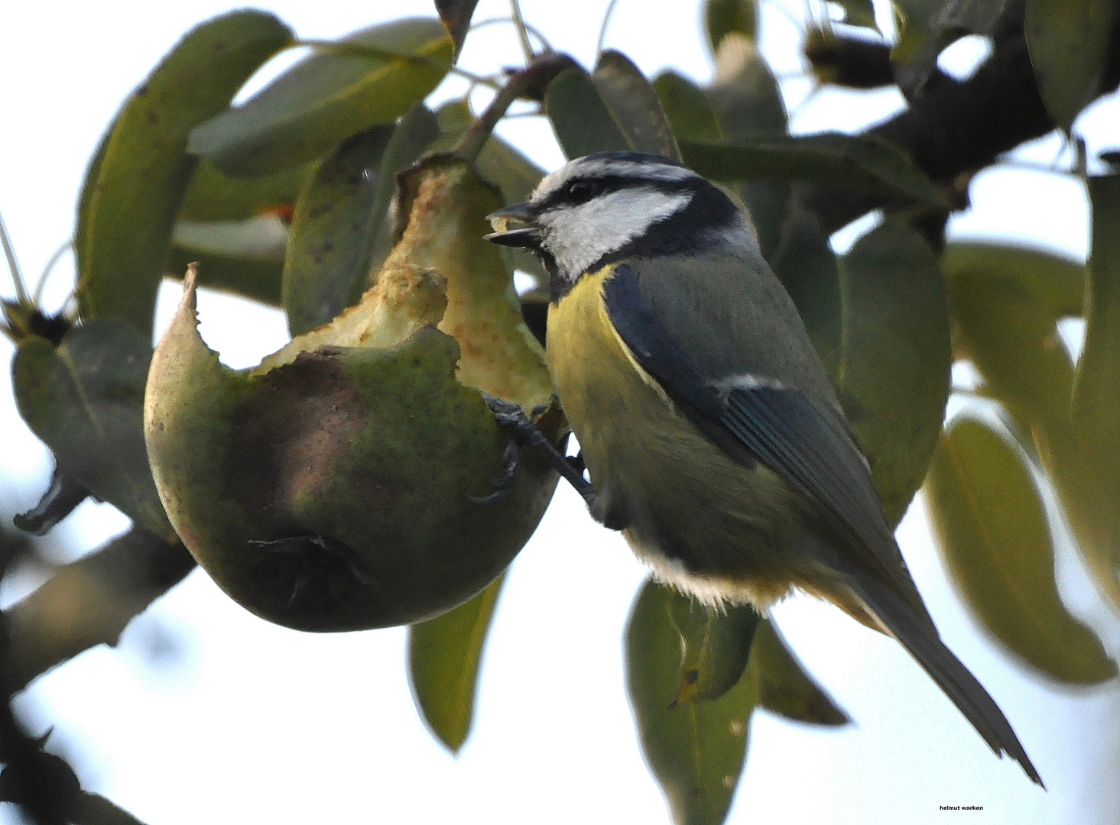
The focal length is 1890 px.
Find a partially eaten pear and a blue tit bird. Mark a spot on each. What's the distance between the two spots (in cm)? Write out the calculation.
Partially eaten pear: pixel (363, 435), depth ≈ 27.1 cm
Blue tit bird: pixel (712, 408), depth ≈ 32.9 cm
Offset across the image ≈ 5.5 cm
Depth offset = 32.9 - 27.1 = 5.8 cm
Straight-line distance = sqrt(offset across the image^2 + depth offset^2) = sqrt(5.5^2 + 5.8^2) = 8.0 cm
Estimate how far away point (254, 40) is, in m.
0.357
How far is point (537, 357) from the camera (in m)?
0.338
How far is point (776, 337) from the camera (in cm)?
33.5
